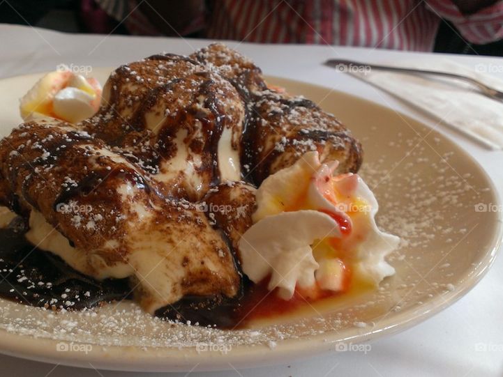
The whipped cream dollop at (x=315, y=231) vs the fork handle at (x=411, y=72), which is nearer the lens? The whipped cream dollop.
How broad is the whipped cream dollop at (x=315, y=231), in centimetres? 5.1 cm.
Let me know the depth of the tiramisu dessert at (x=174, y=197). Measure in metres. 0.300 m.
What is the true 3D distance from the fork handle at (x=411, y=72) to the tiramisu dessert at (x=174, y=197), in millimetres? 257 mm.
